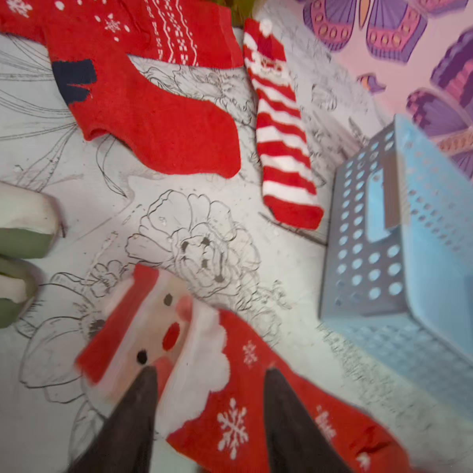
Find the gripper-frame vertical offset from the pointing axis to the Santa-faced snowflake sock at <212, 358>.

down by 2.0 in

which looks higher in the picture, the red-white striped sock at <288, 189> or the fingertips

the red-white striped sock at <288, 189>

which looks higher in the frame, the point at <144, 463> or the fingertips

the fingertips

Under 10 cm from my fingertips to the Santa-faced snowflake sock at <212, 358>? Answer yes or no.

yes

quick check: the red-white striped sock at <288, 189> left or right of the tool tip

right

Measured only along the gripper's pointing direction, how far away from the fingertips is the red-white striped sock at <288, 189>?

about 7.4 in

